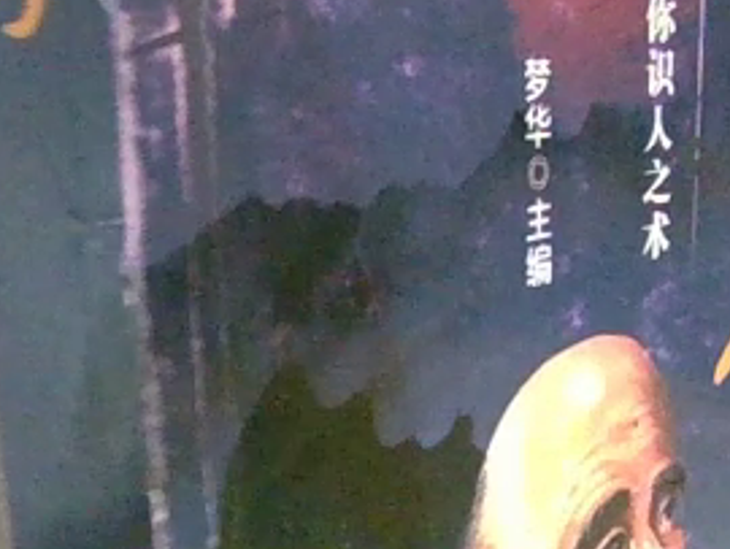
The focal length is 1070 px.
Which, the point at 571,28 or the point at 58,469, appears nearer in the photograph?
the point at 58,469

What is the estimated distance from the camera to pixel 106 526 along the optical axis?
61mm

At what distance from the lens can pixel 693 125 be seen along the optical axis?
4.35 inches

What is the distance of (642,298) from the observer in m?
0.108

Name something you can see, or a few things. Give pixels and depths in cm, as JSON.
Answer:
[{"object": "held book", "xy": [498, 296], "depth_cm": 9.0}]

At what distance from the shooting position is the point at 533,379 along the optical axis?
0.096 metres

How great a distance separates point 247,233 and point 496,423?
0.118ft

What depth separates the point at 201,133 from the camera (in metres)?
0.061

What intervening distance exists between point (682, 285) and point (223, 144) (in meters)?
0.066

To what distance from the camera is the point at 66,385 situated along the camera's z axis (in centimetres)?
6.0

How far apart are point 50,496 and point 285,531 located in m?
0.016

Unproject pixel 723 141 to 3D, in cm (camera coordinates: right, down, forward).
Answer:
(3.8, -1.4, 11.6)

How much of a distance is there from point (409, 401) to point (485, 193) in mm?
18

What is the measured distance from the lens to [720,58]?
11.2 cm

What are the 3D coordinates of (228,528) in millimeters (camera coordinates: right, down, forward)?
(-9, 16, 66)

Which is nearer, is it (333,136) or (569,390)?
(333,136)

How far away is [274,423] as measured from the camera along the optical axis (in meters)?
0.069

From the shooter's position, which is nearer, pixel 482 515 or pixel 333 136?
pixel 333 136
